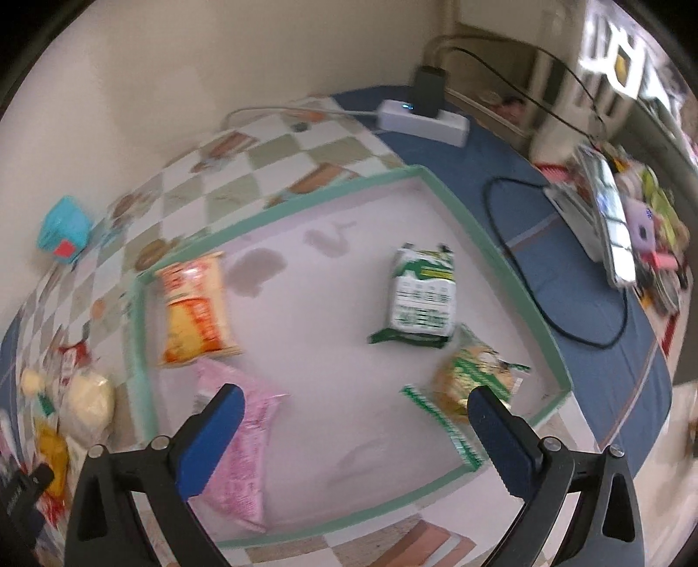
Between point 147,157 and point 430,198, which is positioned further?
point 147,157

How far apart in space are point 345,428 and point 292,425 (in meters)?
0.04

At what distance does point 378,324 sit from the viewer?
19.2 centimetres

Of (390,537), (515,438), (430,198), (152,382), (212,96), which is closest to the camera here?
(515,438)

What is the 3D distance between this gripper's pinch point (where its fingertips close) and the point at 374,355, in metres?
0.06

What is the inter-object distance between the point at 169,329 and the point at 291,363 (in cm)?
9.2

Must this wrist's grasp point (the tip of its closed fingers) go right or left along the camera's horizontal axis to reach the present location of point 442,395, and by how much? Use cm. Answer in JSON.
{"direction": "right", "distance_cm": 5.3}

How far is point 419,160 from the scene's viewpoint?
271 mm

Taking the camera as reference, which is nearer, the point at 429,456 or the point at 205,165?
the point at 429,456

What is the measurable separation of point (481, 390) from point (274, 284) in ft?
0.56

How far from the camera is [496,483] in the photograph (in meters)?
0.14

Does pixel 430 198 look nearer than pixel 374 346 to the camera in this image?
No

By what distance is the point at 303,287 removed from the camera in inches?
8.14

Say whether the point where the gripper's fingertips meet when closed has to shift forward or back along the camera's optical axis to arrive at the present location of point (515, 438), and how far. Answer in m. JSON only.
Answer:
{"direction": "back", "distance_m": 0.063}

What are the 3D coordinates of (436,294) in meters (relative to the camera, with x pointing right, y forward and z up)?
(0.055, 0.171, 0.009)

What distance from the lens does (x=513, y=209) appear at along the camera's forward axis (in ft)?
0.78

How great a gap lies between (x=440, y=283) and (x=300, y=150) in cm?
24.4

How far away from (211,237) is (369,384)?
0.572 ft

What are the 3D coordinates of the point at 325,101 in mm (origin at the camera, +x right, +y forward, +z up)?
(-44, 325, 319)

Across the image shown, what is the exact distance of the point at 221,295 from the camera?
0.647ft

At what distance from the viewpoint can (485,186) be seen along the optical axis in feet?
0.83

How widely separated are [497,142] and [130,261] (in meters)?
0.52

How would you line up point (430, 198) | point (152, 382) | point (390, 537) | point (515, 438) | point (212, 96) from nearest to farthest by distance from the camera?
point (515, 438) → point (390, 537) → point (152, 382) → point (430, 198) → point (212, 96)

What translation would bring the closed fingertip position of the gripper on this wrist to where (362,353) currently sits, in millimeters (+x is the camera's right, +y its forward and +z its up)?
(5, 55, 5)

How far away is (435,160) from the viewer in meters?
0.27

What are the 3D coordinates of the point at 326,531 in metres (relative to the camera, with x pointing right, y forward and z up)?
(-0.016, 0.118, -0.133)

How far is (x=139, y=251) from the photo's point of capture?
242mm
